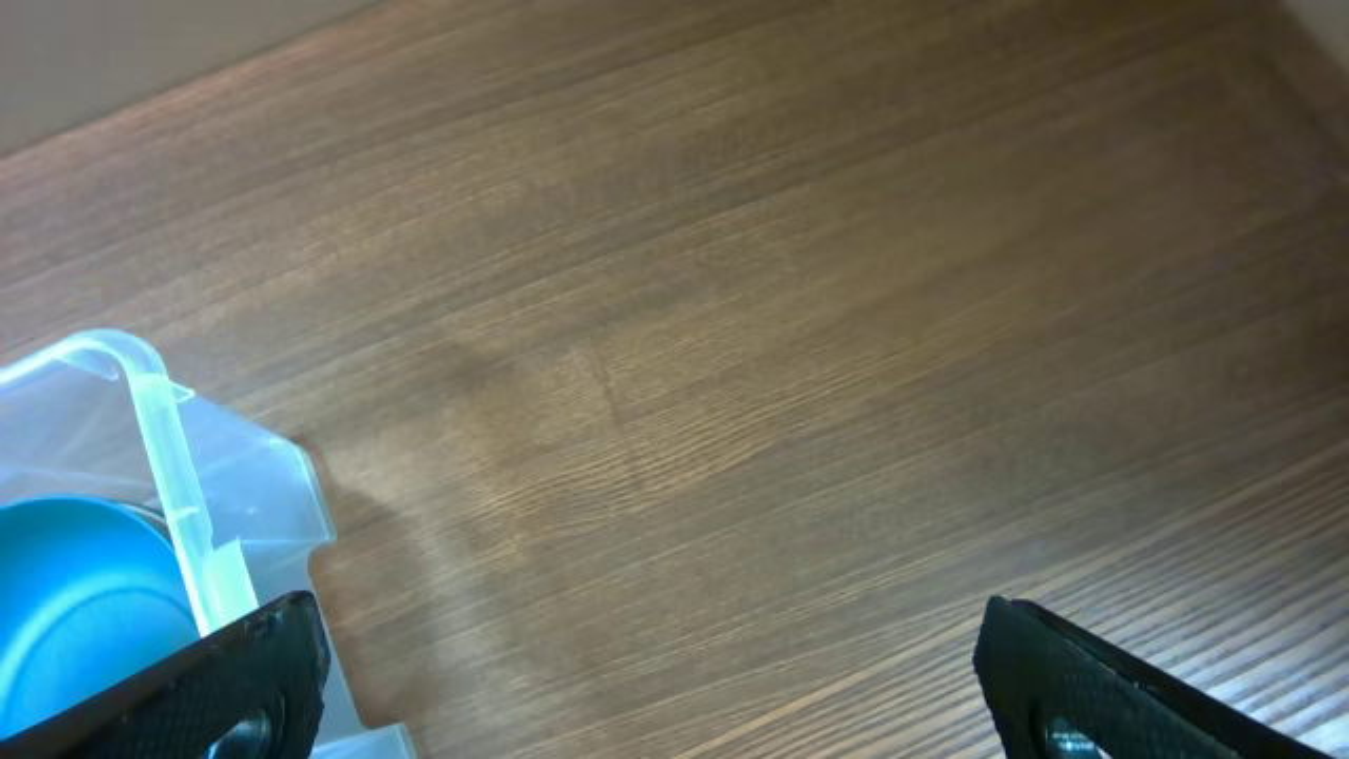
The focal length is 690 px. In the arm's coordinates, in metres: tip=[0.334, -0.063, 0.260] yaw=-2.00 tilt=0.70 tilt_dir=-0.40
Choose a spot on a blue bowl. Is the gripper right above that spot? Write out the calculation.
Blue bowl: pixel (95, 612)
Going straight down, the gripper lands at: (684, 584)
Offset right in the image ≈ -0.296 m
Offset up in the image ≈ -0.017 m
Image right, in the arm's axes = (cos(yaw), sin(yaw)) = (cos(-2.00), sin(-2.00)) = (-0.416, -0.909)
Image up, in the arm's axes = (-sin(yaw), cos(yaw)) = (0.909, -0.416)
Move = offset right · image right + offset up · image up = -0.296 · (-0.416, -0.909) + (-0.017) · (0.909, -0.416) = (0.108, 0.276) m
New position = tip + move = (0.334, -0.063) + (0.108, 0.276) = (0.442, 0.213) m
Distance to move = √(0.108² + 0.276²) = 0.296 m
Lined up (within 0.02 m)? 0.296 ≥ 0.02, so no
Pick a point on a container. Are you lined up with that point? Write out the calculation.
Container: pixel (114, 435)
Going straight down, the gripper lands at: (684, 584)
Offset right in the image ≈ -0.261 m
Offset up in the image ≈ 0.063 m
Image right, in the arm's axes = (cos(yaw), sin(yaw)) = (cos(-2.00), sin(-2.00)) = (-0.416, -0.909)
Image up, in the arm's axes = (-sin(yaw), cos(yaw)) = (0.909, -0.416)
Move = offset right · image right + offset up · image up = -0.261 · (-0.416, -0.909) + 0.063 · (0.909, -0.416) = (0.166, 0.211) m
New position = tip + move = (0.334, -0.063) + (0.166, 0.211) = (0.500, 0.148) m
Distance to move = √(0.166² + 0.211²) = 0.268 m
Lined up (within 0.02 m)? 0.268 ≥ 0.02, so no
